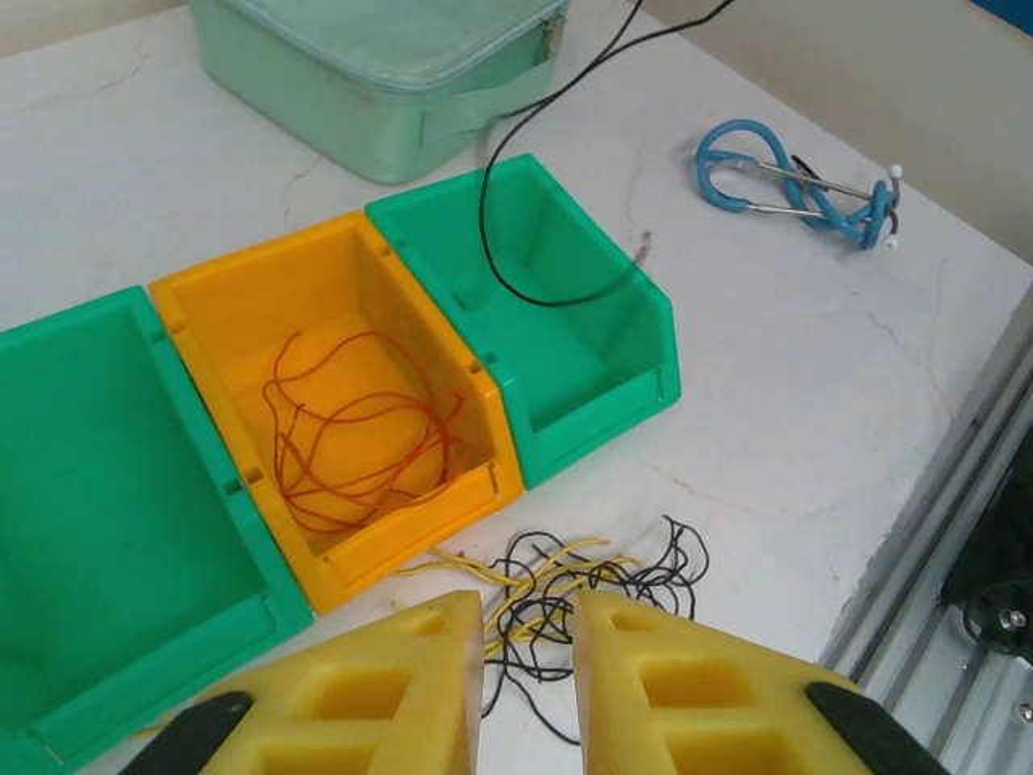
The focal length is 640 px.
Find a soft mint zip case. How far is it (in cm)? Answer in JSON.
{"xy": [404, 97], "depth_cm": 42.4}
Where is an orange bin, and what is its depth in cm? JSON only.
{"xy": [210, 307], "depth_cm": 33.6}
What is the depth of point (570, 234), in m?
0.399
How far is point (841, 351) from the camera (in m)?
0.478
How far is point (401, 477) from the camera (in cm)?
35.9
